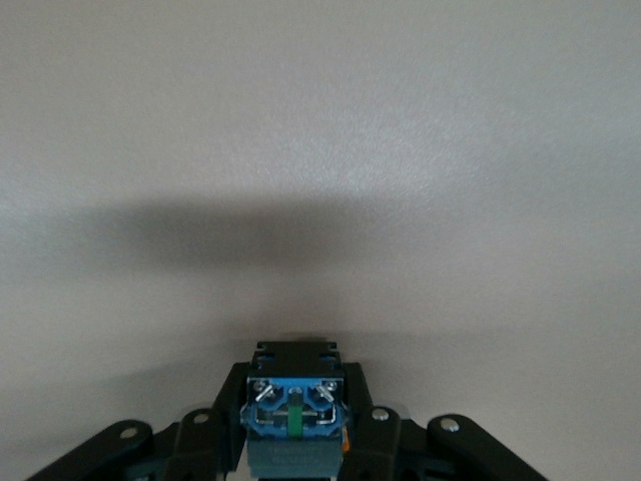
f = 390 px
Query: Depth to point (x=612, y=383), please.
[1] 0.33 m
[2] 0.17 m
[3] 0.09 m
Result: 2
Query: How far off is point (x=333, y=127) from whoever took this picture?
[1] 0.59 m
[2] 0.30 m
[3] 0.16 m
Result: 3
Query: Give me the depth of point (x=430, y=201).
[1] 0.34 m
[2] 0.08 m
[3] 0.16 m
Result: 3
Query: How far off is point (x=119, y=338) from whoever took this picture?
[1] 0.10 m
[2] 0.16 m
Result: 2
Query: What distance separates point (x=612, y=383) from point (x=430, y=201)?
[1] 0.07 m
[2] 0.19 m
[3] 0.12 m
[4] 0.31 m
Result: 3
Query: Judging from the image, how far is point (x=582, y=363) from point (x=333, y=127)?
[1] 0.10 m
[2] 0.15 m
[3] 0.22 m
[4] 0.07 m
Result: 2
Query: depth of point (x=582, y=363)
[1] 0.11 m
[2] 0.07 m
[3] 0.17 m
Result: 3
